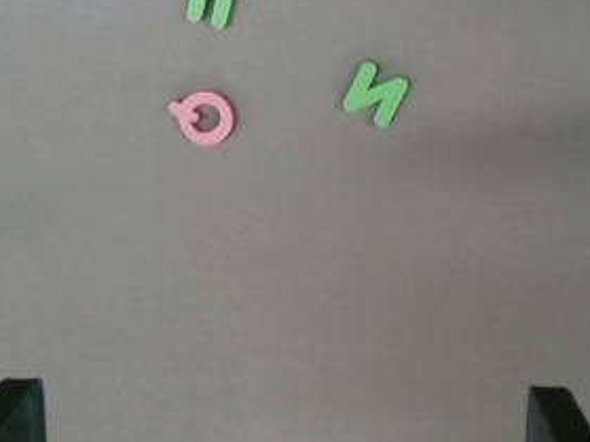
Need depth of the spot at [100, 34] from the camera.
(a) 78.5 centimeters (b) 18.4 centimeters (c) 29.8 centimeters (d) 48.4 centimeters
(d)
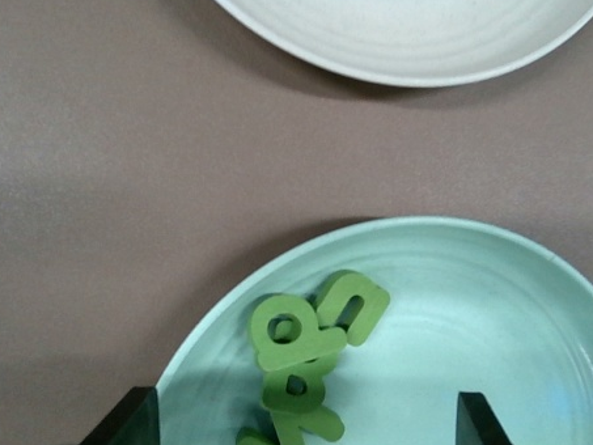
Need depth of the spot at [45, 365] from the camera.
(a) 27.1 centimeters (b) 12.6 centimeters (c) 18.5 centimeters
(c)
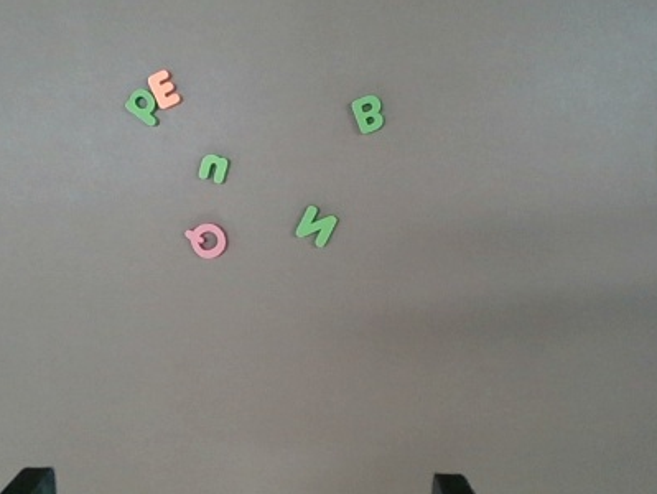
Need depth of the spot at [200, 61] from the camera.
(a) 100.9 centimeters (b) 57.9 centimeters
(b)
